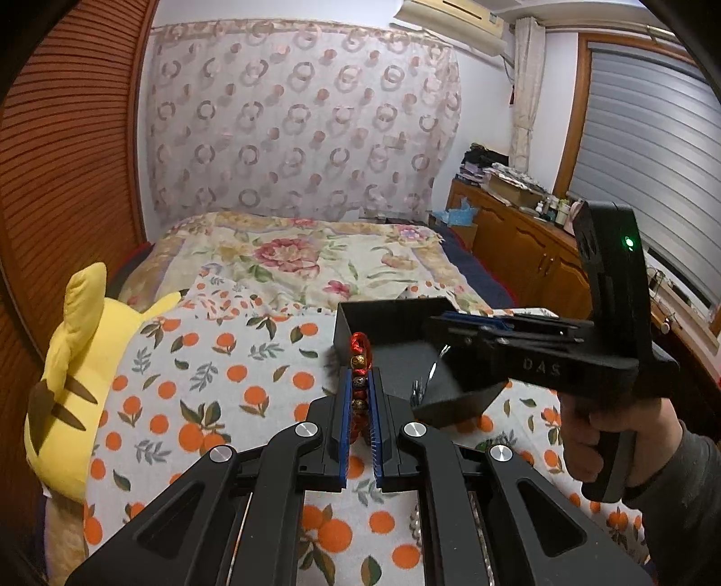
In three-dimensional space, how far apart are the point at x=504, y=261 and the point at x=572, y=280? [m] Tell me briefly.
About 0.54 meters apart.

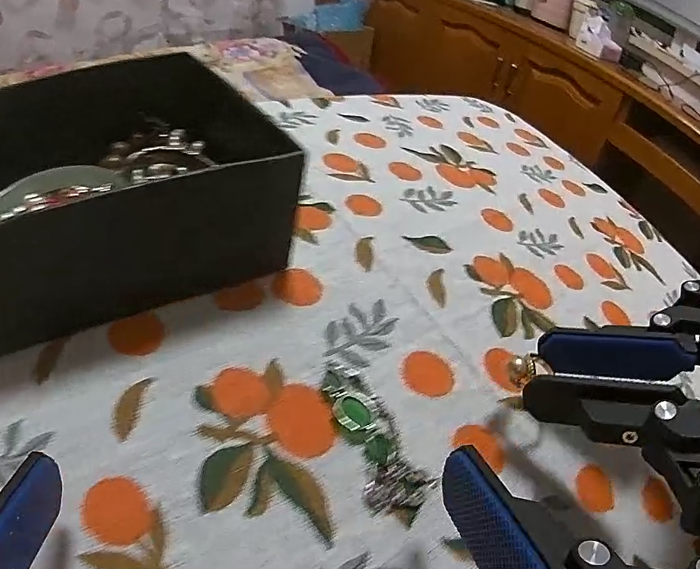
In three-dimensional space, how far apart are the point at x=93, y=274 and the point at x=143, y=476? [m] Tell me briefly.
About 0.07 meters apart.

